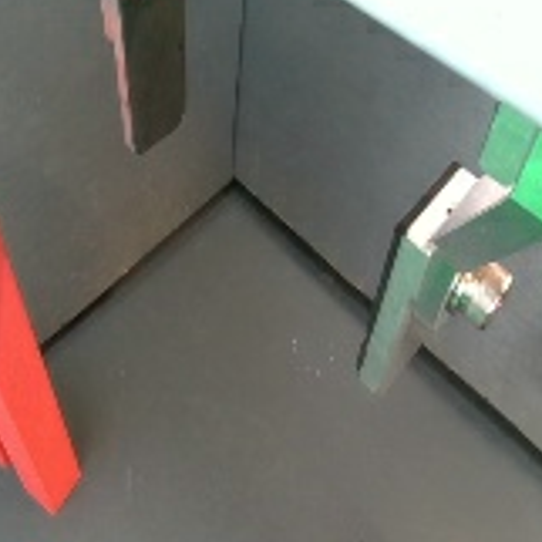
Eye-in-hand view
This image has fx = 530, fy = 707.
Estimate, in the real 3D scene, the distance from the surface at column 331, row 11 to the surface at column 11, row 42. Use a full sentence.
The real-world distance between the surface at column 331, row 11 and the surface at column 11, row 42 is approximately 0.213 meters.

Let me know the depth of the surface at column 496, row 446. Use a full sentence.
The surface at column 496, row 446 sits 0.322 meters from the camera.

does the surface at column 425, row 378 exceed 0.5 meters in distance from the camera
No.

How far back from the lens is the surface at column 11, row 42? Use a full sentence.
The surface at column 11, row 42 lies at roughly 0.318 meters from the camera.

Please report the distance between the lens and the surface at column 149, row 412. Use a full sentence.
The range from the camera to the surface at column 149, row 412 is 0.313 meters.

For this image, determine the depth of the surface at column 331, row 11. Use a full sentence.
The surface at column 331, row 11 is at a depth of 0.385 meters.

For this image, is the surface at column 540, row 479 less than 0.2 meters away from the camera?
No.

